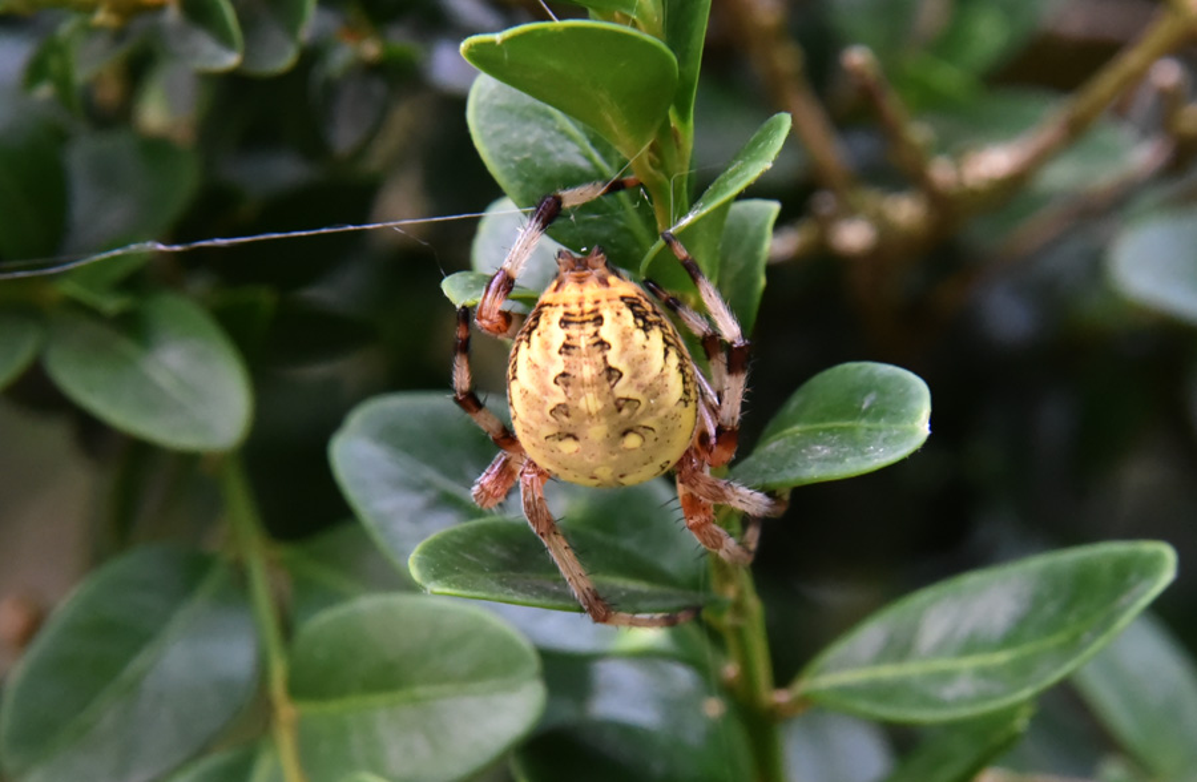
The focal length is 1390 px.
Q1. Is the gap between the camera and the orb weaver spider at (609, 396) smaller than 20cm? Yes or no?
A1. Yes

